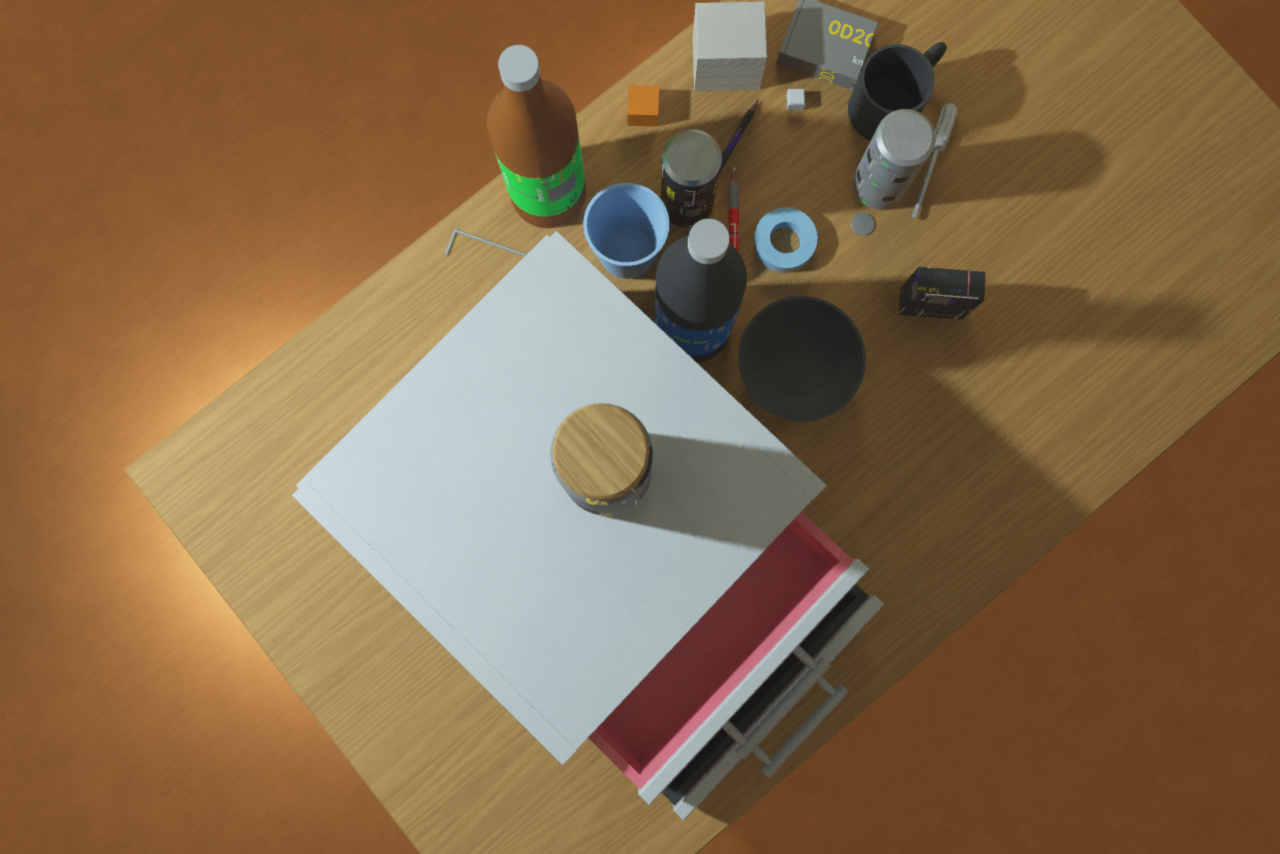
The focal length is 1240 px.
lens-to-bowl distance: 1.21m
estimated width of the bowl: 0.12m
